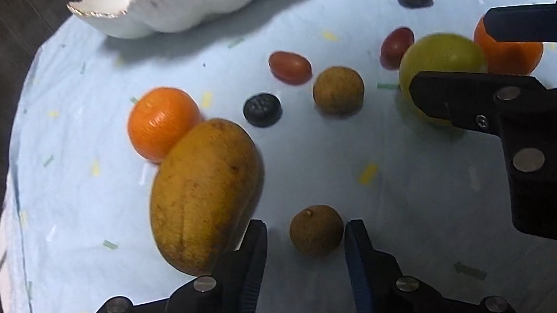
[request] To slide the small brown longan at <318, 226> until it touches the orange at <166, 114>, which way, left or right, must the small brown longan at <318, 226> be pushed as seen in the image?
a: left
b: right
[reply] a
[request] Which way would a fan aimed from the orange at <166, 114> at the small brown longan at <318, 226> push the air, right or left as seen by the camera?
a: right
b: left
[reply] a
